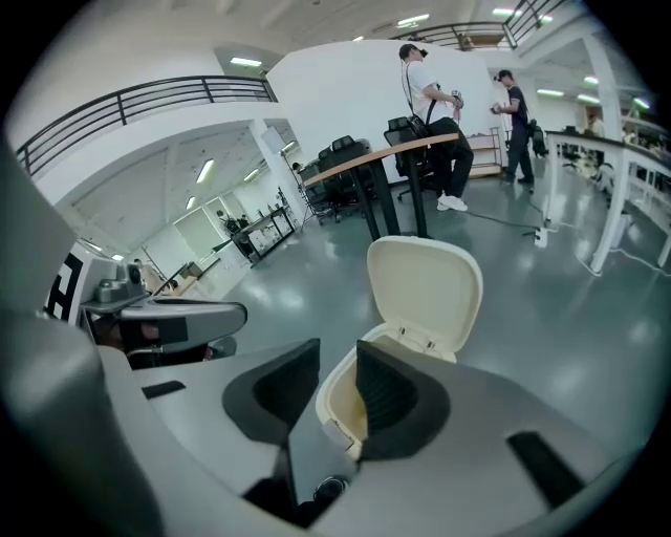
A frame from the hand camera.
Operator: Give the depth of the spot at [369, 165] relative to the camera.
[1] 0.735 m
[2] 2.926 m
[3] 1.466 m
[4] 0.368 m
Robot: [1]
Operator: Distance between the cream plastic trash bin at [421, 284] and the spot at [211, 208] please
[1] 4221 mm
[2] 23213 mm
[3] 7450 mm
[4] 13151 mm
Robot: [3]
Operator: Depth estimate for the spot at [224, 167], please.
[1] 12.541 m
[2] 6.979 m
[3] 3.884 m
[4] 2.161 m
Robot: [3]
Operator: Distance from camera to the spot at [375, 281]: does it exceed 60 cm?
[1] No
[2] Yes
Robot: [1]
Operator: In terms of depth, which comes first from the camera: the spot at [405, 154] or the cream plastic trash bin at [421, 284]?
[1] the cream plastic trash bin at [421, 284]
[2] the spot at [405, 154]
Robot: [1]
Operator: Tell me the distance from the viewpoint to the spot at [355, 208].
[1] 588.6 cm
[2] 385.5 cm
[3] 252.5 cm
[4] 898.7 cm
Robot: [3]
